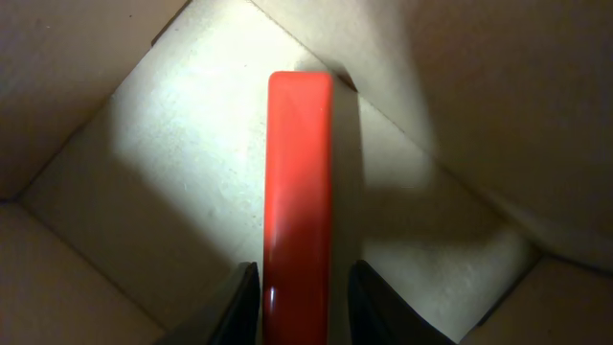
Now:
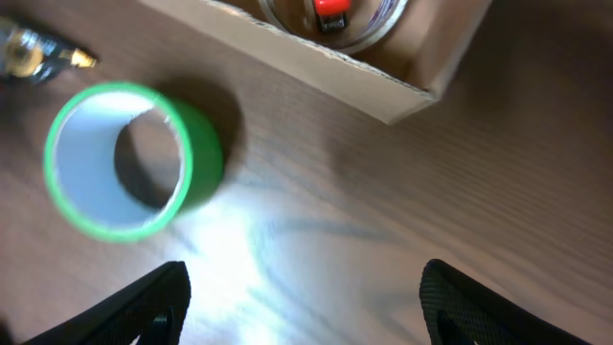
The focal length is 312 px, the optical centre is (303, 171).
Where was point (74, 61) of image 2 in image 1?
out of view
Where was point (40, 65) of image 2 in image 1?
out of view
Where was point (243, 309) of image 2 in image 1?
out of view
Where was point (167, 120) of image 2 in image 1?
out of view
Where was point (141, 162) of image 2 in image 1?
out of view
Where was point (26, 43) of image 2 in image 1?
out of view
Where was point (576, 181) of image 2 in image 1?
out of view
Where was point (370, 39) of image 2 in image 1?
out of view
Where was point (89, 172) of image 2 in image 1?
out of view
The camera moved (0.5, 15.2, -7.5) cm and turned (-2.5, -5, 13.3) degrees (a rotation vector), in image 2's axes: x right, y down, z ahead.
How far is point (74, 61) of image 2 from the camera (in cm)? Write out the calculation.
In image 1: out of view, so can't triangulate
Depth ~ 21.9 cm
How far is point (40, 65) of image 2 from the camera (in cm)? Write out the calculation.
In image 1: out of view, so can't triangulate
Depth ~ 21.8 cm
